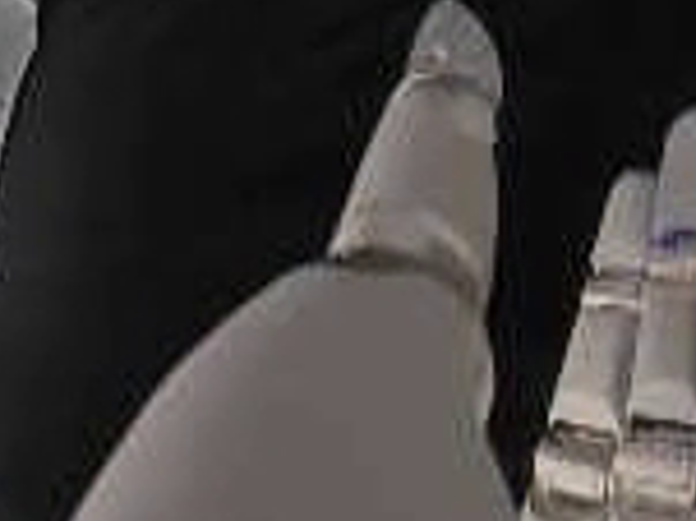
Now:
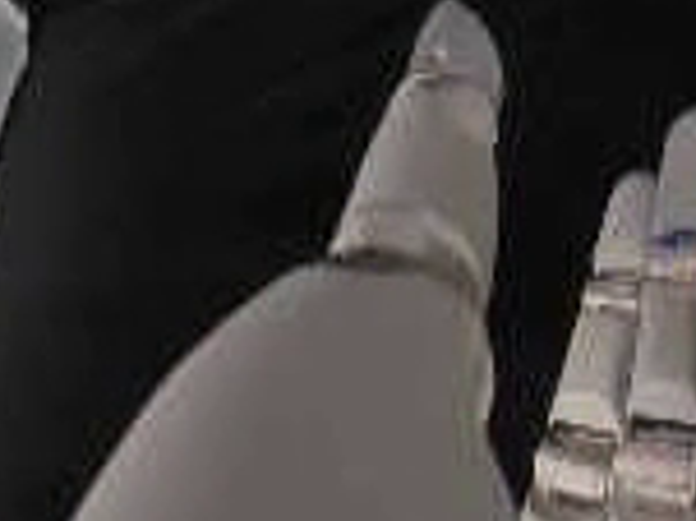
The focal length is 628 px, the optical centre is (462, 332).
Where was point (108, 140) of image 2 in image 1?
[118, 123]
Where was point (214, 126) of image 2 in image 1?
[224, 107]
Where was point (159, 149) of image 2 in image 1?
[169, 131]
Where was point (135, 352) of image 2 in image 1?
[148, 334]
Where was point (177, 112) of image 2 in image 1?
[187, 94]
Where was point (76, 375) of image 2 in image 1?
[88, 359]
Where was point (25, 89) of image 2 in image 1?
[34, 74]
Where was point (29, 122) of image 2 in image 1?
[39, 108]
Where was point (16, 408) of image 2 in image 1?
[29, 393]
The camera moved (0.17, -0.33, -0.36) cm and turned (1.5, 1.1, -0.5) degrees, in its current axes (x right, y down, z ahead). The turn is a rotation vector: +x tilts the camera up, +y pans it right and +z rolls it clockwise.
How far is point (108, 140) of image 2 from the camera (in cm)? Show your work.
Same point in image 1: (118, 123)
Lens distortion: too large to triangulate
Depth ≈ 115.9 cm
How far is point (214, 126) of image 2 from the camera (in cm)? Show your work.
Same point in image 1: (224, 107)
Lens distortion: too large to triangulate
Depth ≈ 102.1 cm
